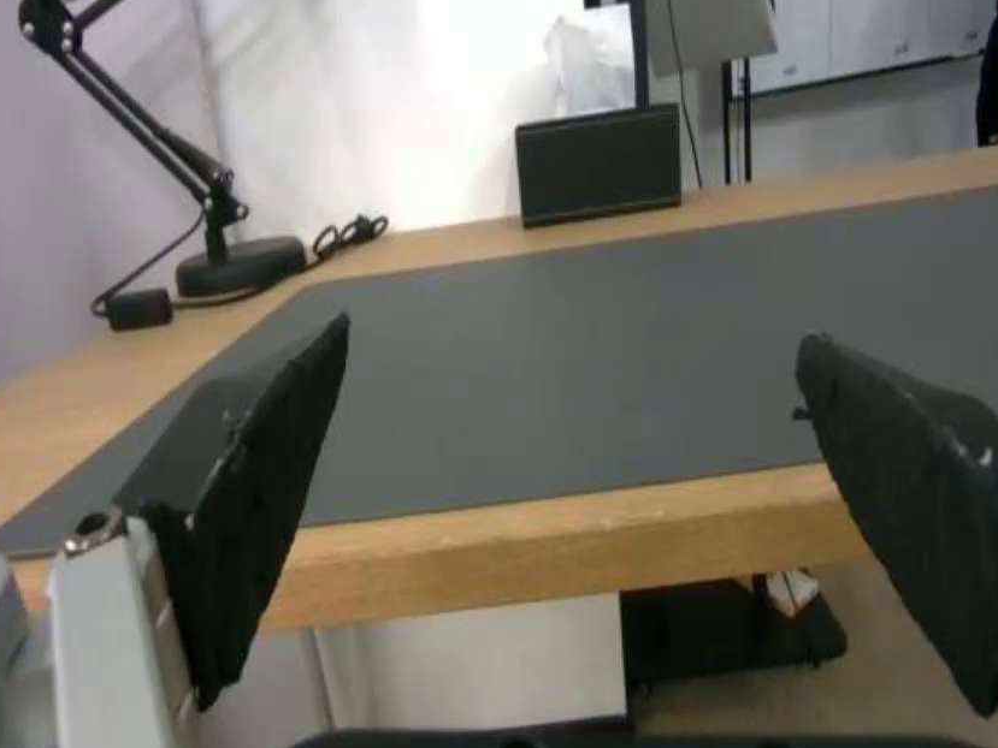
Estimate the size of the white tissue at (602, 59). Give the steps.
Actual size ≈ 10.4 cm
Edge pixels: (552, 66), (633, 55)
Size in the image = sqrt((633 - 552)^2 + (66 - 55)^2) = 82 px
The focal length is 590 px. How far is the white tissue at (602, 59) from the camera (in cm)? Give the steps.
Distance = focal length * actual size / size in the image = 590 * 10.4 / 82 = 74.8 cm
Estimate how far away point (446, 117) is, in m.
0.837
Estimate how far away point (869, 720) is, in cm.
106.0
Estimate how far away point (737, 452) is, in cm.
24.8
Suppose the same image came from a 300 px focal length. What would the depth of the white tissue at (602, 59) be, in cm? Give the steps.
Distance = focal length * actual size / size in the image = 300 * 10.4 / 82 = 38.0 cm
